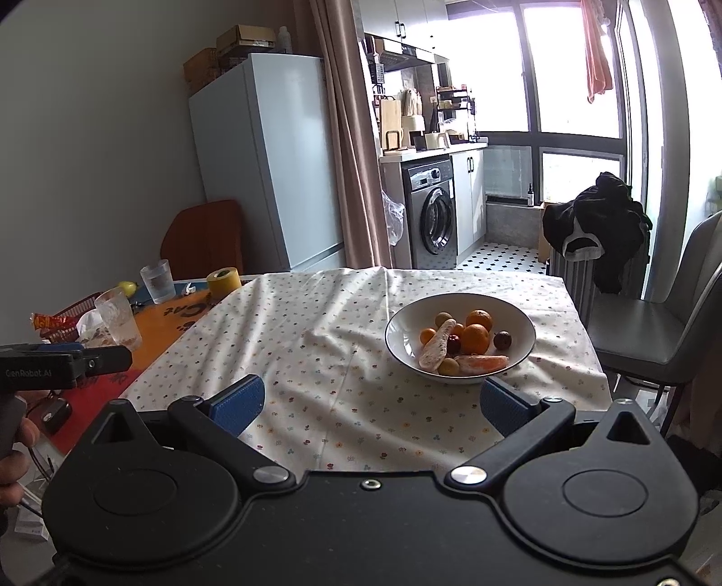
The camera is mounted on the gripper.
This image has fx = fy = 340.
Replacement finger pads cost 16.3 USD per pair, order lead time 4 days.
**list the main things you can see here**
A bowl of fruit on a patterned tablecloth, a fridge, a washing machine, a curtain, chairs, glasses and a roll of yellow tape.

**Which of these is closer to the viewer: the point at <631, 199> or the point at <161, 456>? Use a full sentence.**
Of the point at <631, 199> and the point at <161, 456>, the camera is closer to the point at <161, 456>.

**please estimate depth for the dark plum-coloured round fruit at pixel <502, 339>
I need it in centimeters. A rough figure will do. Use a full sentence.**
The dark plum-coloured round fruit at pixel <502, 339> lies at roughly 43 cm from the camera.

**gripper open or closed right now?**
Open

**Compared with the dark red cherry-like fruit at pixel <455, 344>, is the point at <255, 90> closer to the camera?**
no

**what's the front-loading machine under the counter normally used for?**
Washing clothes

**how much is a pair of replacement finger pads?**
16.3 USD

